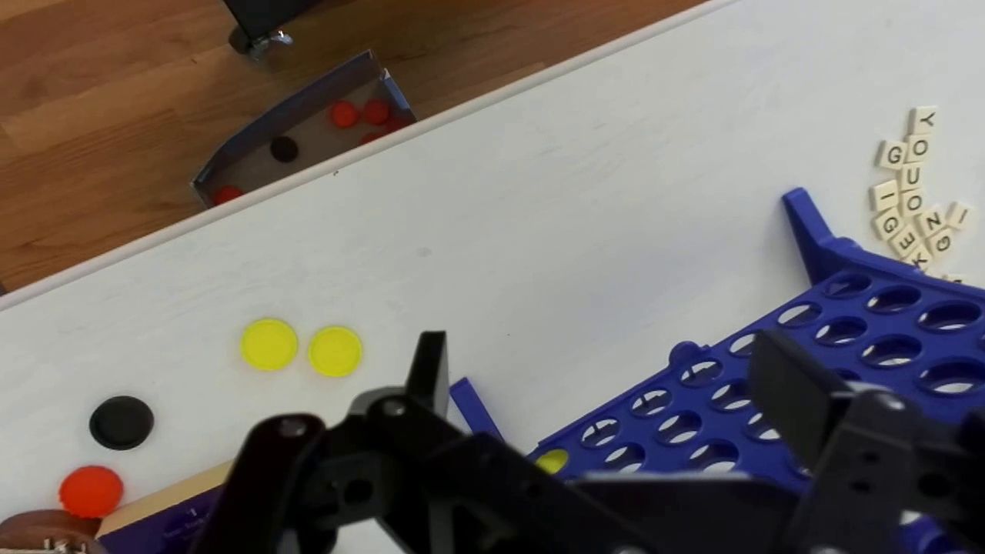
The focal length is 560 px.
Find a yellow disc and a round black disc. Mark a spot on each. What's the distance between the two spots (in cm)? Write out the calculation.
Yellow disc: pixel (333, 351), depth: about 34.6 cm
Round black disc: pixel (121, 422), depth: about 33.0 cm
Gap across the image: about 12.6 cm
Depth gap = 34.6 - 33.0 = 1.6 cm
Total distance = sqrt(gap across the image^2 + depth gap^2) = sqrt(12.6^2 + 1.6^2) = 12.7 cm
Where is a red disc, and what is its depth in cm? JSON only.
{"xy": [343, 114], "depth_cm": 70.1}
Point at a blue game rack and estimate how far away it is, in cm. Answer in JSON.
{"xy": [887, 322], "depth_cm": 29.1}
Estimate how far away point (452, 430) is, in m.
0.106
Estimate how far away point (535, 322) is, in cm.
37.4
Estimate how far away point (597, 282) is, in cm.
37.6
